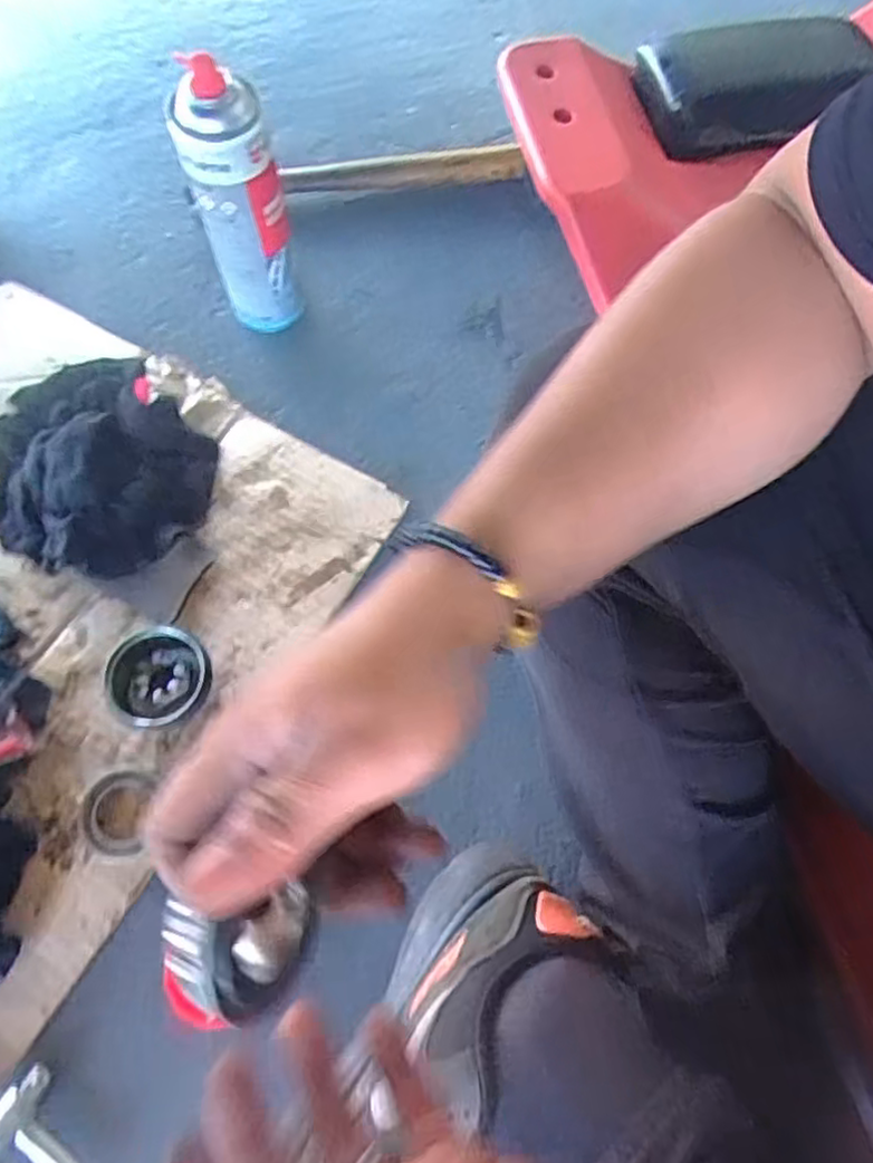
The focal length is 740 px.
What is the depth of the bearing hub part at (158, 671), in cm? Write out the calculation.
Endpoints: (103, 678), (213, 678)
Physical span ≈ 7.8 cm
Span in the image = 213 - 103 = 110 px
Depth = focal length · physical span / span in the image = 740 · 7.8 / 110 = 52.5 cm
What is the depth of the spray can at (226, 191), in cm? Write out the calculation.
Endpoints: (194, 51), (275, 333)
Physical span ≈ 22.7 cm
Span in the image = √((275 - 194)² + (333 - 51)²) = 293 px
Depth = focal length · physical span / span in the image = 740 · 22.7 / 293 = 57.3 cm
